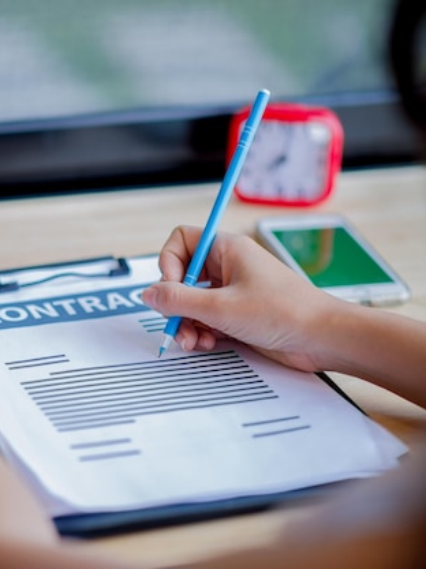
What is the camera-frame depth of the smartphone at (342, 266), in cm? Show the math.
Edges: (280, 217), (399, 305)
Actual size across the line of sight ≈ 13.8 cm
Size in the image = √((399 - 280)² + (305 - 217)²) = 148 px
Focal length ≈ 1120 px
Depth = focal length · actual size / size in the image = 1120 · 13.8 / 148 = 104.4 cm
